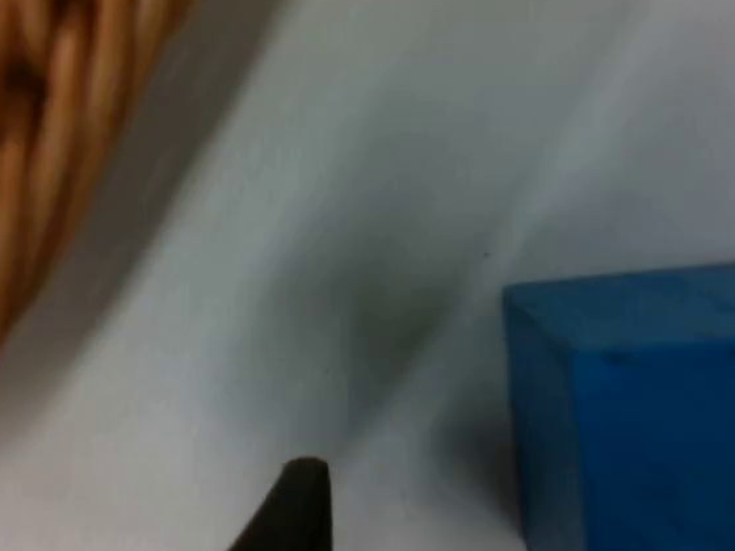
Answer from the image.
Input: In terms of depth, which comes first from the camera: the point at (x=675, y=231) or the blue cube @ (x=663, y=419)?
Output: blue cube @ (x=663, y=419)
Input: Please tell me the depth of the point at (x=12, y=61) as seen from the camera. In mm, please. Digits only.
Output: 78
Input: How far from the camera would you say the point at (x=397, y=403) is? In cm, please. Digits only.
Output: 14.7
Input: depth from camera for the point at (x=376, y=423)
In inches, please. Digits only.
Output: 5.8
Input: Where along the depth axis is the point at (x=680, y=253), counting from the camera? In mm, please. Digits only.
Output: 143
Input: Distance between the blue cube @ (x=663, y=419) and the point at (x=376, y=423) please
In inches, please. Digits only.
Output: 2.4
